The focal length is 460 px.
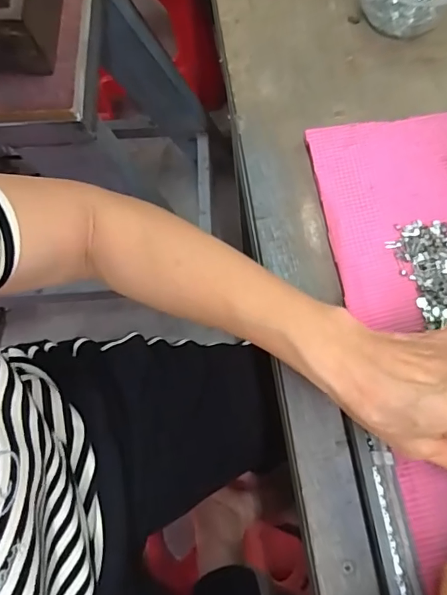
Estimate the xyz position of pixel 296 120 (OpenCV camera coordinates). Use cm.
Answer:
(6.8, -16.5, 39.8)

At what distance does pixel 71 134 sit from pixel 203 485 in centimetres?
42.6

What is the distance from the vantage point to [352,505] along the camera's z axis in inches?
13.04

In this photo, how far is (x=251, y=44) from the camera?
0.423 metres

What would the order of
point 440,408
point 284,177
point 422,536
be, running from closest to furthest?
point 440,408 < point 422,536 < point 284,177

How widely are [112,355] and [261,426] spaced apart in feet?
0.630

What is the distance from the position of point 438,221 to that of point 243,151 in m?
0.180

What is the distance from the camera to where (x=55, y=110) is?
465 millimetres

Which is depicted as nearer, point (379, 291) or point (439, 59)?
point (379, 291)

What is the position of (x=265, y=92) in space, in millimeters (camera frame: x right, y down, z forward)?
(41, -195, 405)

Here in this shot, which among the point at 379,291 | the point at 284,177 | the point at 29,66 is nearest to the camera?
the point at 379,291

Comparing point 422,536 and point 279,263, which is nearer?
point 422,536

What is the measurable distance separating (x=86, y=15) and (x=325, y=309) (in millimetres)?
438

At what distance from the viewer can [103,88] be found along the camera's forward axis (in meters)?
1.101

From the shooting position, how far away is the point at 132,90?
854 mm

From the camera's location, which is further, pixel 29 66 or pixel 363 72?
pixel 29 66

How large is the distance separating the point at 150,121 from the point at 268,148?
664mm

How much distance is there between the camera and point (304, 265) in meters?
0.374

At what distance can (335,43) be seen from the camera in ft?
1.370

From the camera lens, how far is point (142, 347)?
56.8cm

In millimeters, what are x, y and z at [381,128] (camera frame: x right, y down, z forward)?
(143, -153, 384)

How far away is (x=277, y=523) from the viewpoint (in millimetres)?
941

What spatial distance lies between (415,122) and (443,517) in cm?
30.9
